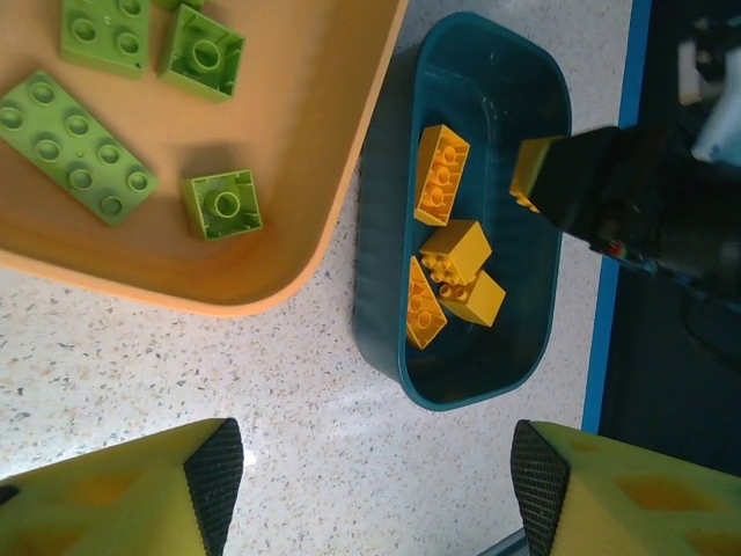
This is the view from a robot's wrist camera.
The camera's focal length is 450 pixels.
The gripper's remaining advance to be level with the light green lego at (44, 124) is 12.7 centimeters.
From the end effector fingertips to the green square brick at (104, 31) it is 20.5 centimeters.
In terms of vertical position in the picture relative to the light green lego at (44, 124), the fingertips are further down.
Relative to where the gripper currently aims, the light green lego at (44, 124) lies 14.1 centimeters to the left and 4.5 centimeters up.
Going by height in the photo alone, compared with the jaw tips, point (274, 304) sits higher.
